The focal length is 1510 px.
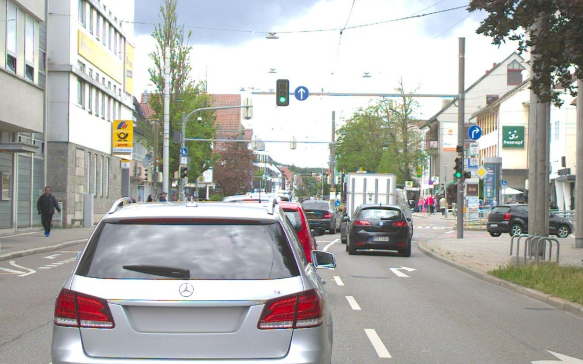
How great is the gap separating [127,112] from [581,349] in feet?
206

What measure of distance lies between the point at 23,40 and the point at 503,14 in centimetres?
2391

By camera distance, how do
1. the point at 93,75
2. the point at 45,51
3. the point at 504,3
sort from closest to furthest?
the point at 504,3, the point at 45,51, the point at 93,75

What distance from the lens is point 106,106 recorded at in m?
68.6

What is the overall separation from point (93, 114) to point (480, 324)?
154 feet

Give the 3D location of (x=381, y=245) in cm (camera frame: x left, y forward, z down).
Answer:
(-248, 4150, 174)

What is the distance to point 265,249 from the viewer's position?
29.5ft

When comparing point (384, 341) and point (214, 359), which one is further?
point (384, 341)

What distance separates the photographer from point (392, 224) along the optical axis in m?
41.3

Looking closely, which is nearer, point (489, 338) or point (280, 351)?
point (280, 351)

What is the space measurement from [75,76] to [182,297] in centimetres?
5347

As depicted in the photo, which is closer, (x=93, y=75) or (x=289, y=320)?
(x=289, y=320)

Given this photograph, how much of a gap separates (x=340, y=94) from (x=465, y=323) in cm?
4011

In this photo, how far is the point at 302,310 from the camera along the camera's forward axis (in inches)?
355

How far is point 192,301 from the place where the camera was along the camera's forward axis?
8.95 m

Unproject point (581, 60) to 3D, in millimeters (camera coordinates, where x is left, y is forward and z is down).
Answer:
(-4854, 25372, -2030)

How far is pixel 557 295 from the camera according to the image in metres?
23.7

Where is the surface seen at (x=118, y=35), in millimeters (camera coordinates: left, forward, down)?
(8407, 73049, -7040)

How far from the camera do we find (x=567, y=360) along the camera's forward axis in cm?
1489

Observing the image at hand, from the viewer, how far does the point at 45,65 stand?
178 ft

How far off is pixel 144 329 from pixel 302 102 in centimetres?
4962

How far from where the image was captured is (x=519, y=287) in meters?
27.5

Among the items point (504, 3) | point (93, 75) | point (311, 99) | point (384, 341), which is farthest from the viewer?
point (93, 75)
